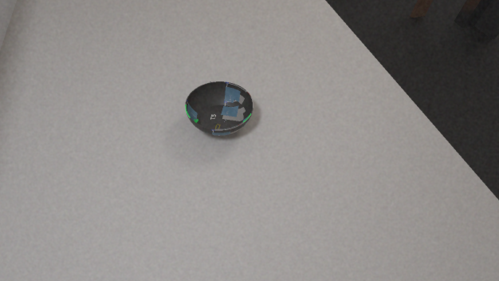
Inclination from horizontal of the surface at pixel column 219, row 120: 0°
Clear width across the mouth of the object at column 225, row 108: 14.5 centimetres
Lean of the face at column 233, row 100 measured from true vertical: 42°
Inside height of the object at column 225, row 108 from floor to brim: 4.7 centimetres
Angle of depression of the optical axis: 51°
